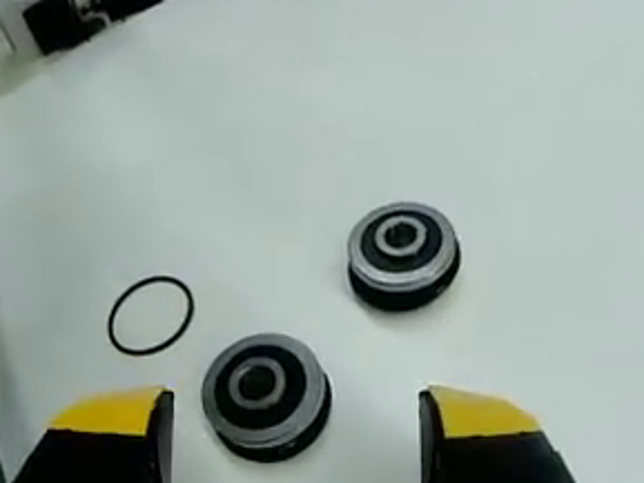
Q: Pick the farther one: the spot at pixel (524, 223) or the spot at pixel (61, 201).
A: The spot at pixel (61, 201) is more distant.
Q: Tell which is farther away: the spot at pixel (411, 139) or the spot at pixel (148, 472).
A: The spot at pixel (411, 139) is further.
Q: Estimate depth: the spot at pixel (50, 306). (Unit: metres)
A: Estimated at 0.217 m.
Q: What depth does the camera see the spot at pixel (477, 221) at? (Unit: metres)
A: 0.198 m, roughly.
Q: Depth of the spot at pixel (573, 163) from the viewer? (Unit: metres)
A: Its depth is about 0.205 m.
